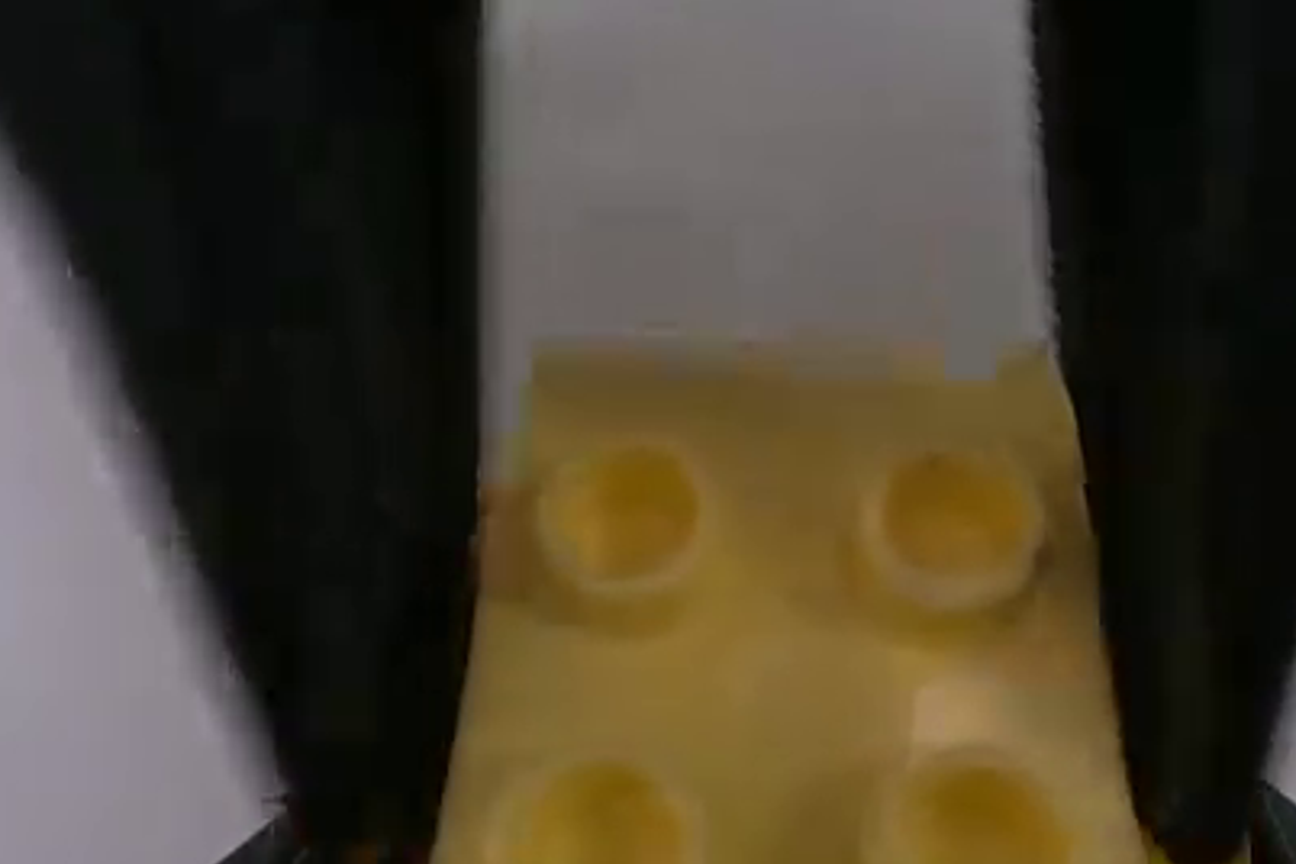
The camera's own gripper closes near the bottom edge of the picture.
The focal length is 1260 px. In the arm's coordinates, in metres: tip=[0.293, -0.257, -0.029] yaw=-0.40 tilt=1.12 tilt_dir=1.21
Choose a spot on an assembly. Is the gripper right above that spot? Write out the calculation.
Assembly: at (794, 688)
Spot straight below the gripper: (772, 849)
Gap right in the picture ≈ 0.005 m
Gap up in the picture ≈ -0.003 m
Picture right, in the arm's axes = (cos(yaw), sin(yaw)) = (cos(-0.40), sin(-0.40)) = (0.921, -0.389)
Picture up, in the arm's axes = (-sin(yaw), cos(yaw)) = (0.389, 0.921)
Move = gap right · picture right + gap up · picture up = 0.005 · (0.921, -0.389) + (-0.003) · (0.389, 0.921) = (0.003, -0.005) m
Goal = tip + move = (0.293, -0.257) + (0.003, -0.005) = (0.296, -0.262) m
Distance to move = √(0.003² + (-0.005)²) = 0.006 m
Lined up (within 0.02 m)? 0.006 < 0.02, so yes
